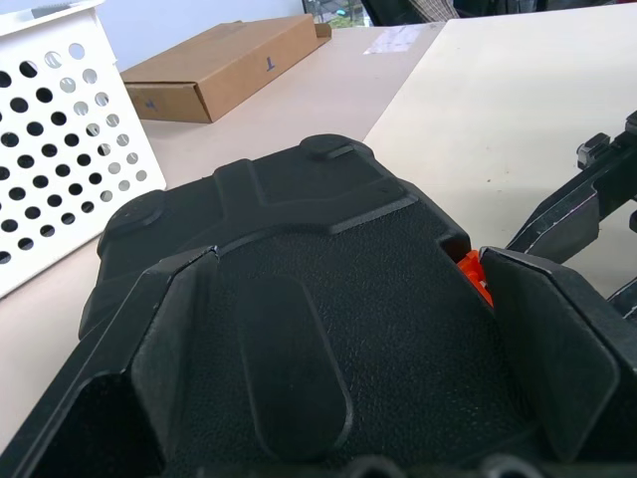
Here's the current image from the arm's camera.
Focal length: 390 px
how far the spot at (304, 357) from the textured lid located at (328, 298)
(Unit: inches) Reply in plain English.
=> The distance from the spot at (304, 357) to the textured lid located at (328, 298) is 0.8 inches.
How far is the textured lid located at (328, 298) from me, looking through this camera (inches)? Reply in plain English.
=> From the look of it, the textured lid located at (328, 298) is 4.2 inches from the camera.
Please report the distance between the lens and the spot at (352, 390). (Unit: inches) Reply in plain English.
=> The photo places the spot at (352, 390) at a depth of 3.4 inches.
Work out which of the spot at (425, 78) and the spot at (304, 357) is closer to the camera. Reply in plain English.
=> Comparing the spot at (425, 78) and the spot at (304, 357), the smaller distance from the camera belongs to the spot at (304, 357).
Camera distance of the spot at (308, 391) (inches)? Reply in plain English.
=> The depth of the spot at (308, 391) is 3.4 inches.
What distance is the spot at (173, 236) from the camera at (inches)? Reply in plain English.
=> From the look of it, the spot at (173, 236) is 5.8 inches from the camera.
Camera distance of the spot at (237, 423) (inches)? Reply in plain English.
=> The spot at (237, 423) sits 3.3 inches from the camera.
